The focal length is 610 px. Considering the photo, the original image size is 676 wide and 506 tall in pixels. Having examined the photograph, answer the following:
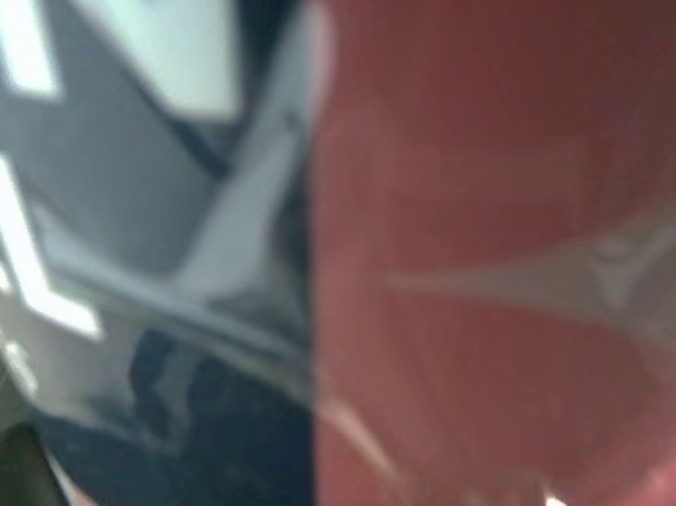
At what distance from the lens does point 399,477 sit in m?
0.07

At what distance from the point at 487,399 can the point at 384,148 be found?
2.9 centimetres

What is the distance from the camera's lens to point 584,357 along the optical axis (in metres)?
0.06

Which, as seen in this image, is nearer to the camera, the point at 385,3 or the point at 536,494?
the point at 385,3

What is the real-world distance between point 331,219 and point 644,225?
2.9 cm

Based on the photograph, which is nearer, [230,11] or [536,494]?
[230,11]

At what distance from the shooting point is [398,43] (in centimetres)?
4.8

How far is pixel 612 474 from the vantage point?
0.07m

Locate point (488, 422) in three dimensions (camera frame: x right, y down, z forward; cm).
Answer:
(1.5, 1.7, 6.4)

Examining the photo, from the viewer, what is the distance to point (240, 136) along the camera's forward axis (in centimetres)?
5.1

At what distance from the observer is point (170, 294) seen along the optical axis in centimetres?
5.6

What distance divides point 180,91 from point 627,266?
45mm

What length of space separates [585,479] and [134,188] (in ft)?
0.19

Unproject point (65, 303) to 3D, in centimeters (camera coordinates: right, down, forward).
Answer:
(-2.7, 0.5, 5.8)

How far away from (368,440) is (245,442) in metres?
0.01

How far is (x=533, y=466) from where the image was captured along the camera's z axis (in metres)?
0.07

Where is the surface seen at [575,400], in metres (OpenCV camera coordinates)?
(0.025, 0.015, 0.066)

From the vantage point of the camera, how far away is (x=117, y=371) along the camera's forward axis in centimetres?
6.0

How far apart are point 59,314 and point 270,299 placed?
22 millimetres

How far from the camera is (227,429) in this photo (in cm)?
6.2
